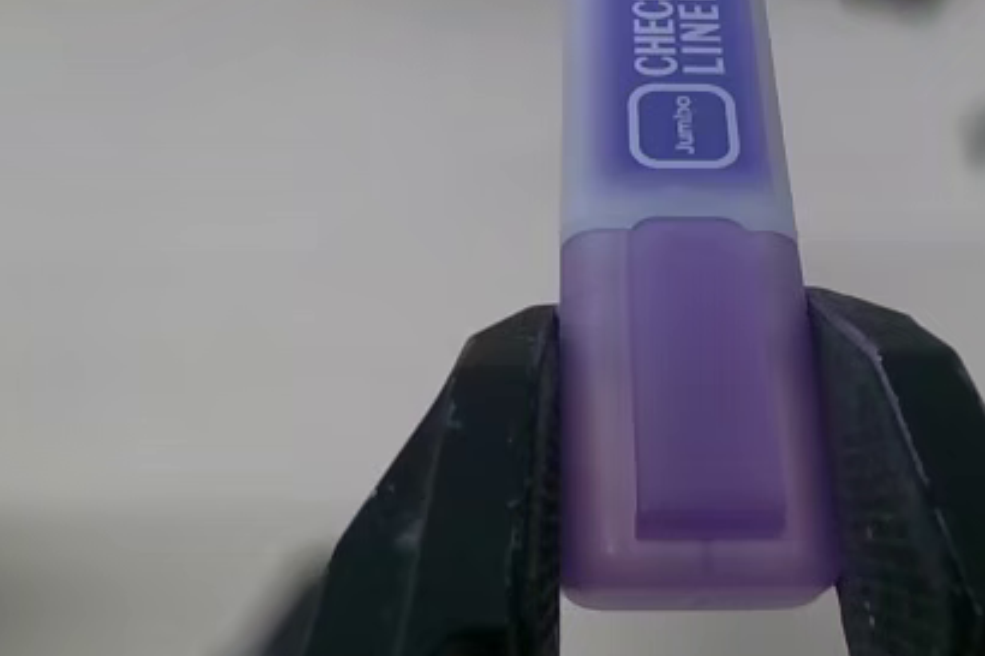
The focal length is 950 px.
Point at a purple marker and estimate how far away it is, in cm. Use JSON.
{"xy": [693, 457], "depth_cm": 8.3}
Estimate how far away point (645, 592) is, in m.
0.08
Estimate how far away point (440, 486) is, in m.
0.07
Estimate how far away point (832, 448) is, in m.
0.09
